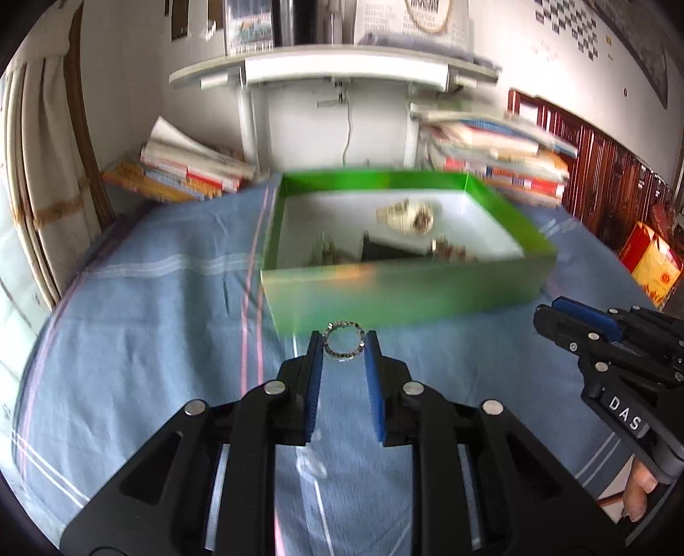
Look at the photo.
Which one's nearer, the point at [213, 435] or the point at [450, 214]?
point at [213, 435]
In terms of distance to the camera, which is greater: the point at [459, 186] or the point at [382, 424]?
point at [459, 186]
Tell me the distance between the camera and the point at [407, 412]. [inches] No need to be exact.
3
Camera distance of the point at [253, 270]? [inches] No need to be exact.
11
